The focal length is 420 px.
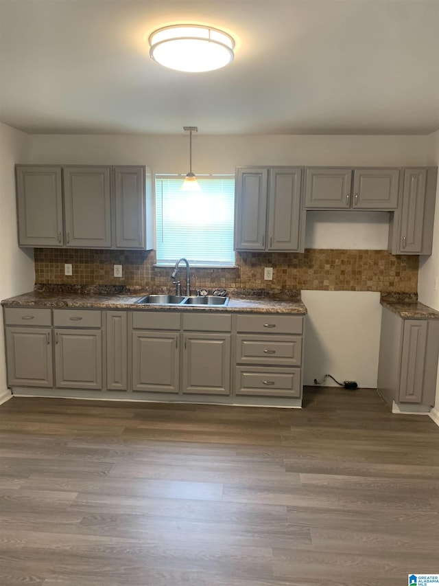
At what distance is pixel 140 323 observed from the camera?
3.65 meters

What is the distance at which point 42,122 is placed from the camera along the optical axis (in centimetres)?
360

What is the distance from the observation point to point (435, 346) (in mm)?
3432

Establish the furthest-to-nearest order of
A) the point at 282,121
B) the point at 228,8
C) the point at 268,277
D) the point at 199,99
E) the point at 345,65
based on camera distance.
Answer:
the point at 268,277 > the point at 282,121 > the point at 199,99 > the point at 345,65 > the point at 228,8

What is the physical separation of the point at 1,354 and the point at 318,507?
289 cm

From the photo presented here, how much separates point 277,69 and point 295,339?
2.08 meters

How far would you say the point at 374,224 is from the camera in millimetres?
3986

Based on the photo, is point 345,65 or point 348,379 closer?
point 345,65

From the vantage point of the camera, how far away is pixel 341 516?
2.26m

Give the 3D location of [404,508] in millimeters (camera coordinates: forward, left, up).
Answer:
(2328, -1023, -1192)

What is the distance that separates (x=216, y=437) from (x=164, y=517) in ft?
3.06

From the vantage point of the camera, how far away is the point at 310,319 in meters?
4.14

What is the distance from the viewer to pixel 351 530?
7.07 feet

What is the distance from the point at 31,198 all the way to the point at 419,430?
12.7 feet

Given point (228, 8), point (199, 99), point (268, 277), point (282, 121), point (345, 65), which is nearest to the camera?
point (228, 8)

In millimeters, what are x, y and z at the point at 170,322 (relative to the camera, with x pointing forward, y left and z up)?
(3623, 422, -254)

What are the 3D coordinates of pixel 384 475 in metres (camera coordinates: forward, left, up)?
(2.65, -1.04, -1.15)

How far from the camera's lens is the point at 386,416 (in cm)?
352

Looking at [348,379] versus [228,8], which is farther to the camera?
[348,379]

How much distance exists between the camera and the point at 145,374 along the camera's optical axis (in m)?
3.70

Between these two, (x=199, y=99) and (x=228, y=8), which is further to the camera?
(x=199, y=99)

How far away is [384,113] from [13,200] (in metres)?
3.21

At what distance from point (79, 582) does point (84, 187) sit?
10.0 ft
